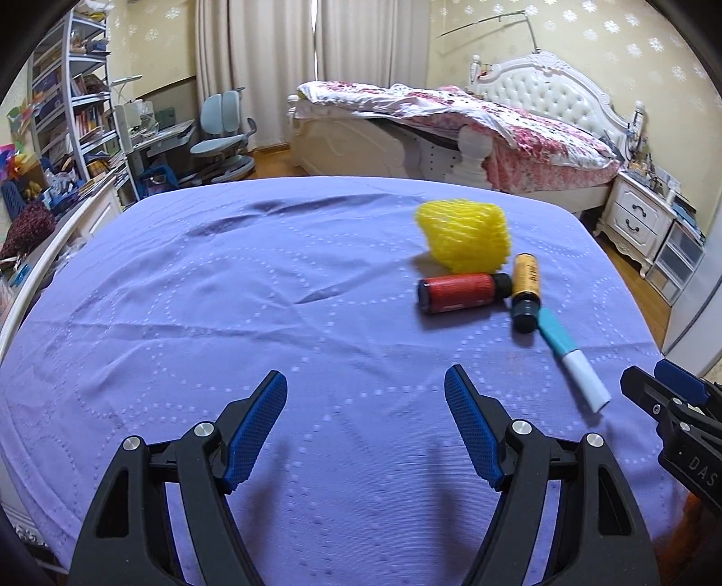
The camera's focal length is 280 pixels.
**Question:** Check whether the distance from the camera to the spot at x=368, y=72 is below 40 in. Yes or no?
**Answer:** no

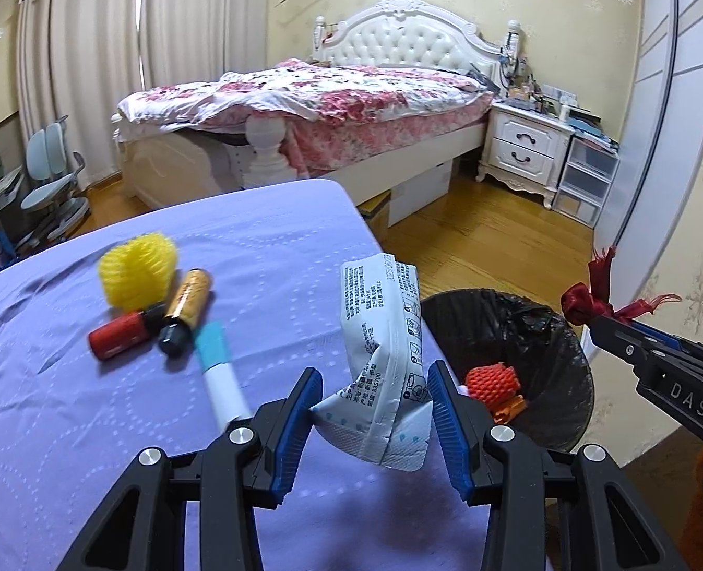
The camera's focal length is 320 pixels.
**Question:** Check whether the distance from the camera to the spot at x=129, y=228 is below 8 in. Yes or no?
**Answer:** no

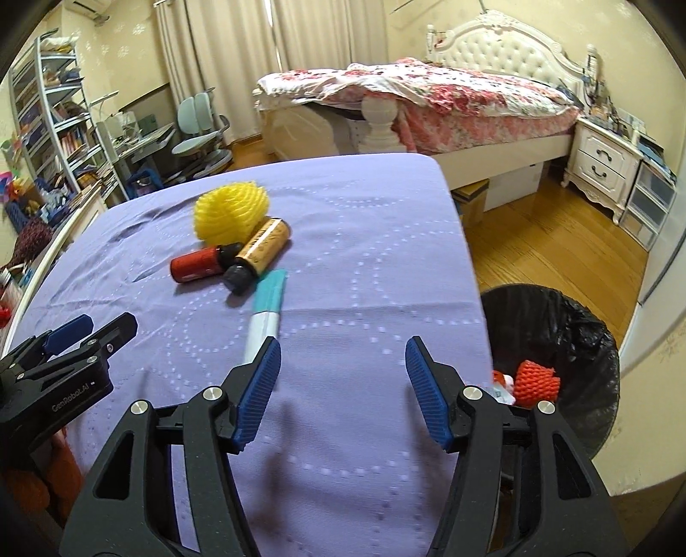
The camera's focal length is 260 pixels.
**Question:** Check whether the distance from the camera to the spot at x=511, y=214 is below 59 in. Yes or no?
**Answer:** yes

